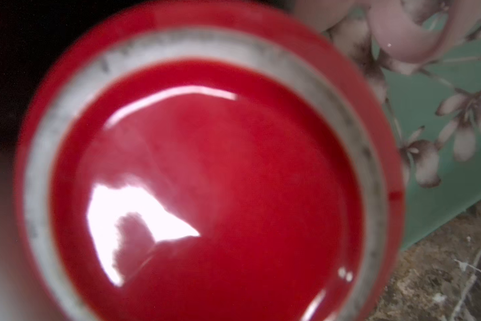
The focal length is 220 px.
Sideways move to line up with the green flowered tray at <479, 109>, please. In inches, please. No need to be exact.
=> right by 5
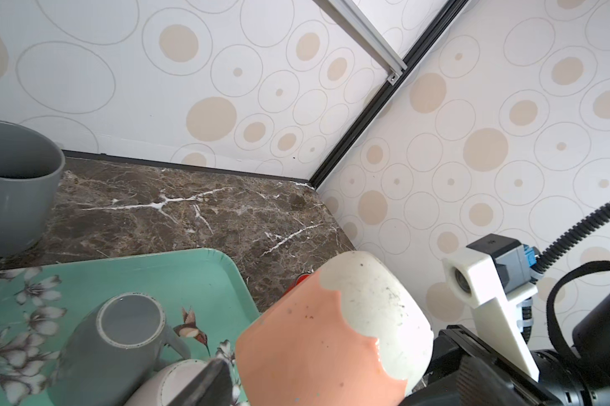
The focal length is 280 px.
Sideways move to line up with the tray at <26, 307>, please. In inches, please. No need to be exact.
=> left by 13
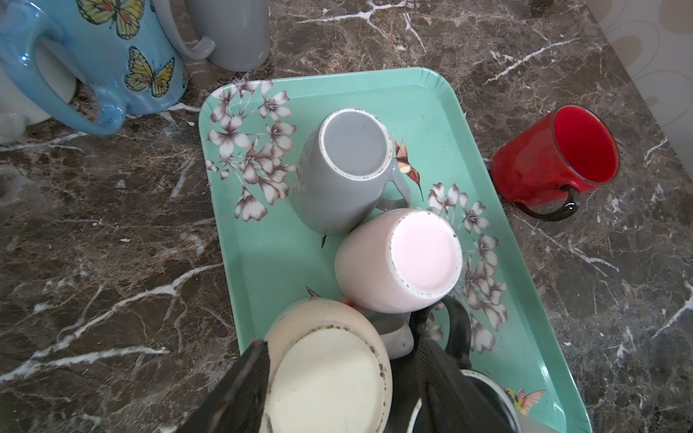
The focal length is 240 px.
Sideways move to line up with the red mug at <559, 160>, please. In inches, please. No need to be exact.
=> right by 8
